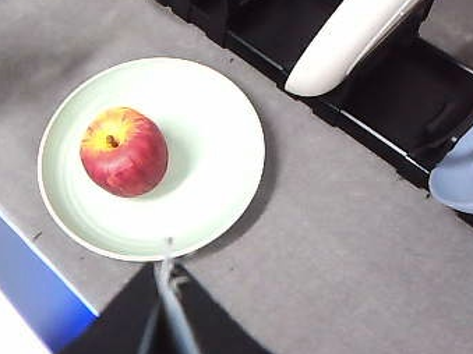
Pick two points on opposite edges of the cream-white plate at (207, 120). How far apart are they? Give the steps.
Real span ≈ 19.7 cm
Edge pixels: (38, 158), (263, 158)
Span in pixels = 263 - 38 = 225 px
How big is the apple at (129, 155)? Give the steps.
Real span ≈ 7.3 cm
Edge pixels: (89, 128), (162, 177)
Span in pixels = √((162 - 89)² + (177 - 128)²) = 88 px
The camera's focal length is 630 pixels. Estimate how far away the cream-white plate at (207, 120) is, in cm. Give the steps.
Depth = focal length × real span / span in pixels = 630 × 19.7 / 225 = 55.2 cm
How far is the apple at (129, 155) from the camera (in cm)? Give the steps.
Depth = focal length × real span / span in pixels = 630 × 7.3 / 88 = 52.3 cm
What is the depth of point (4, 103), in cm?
61.8
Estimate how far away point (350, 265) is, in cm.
49.9
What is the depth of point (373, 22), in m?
0.407
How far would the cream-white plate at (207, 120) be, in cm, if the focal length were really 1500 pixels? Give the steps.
Depth = focal length × real span / span in pixels = 1500 × 19.7 / 225 = 131.3 cm
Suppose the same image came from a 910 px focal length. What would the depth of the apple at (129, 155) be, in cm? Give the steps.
Depth = focal length × real span / span in pixels = 910 × 7.3 / 88 = 75.5 cm
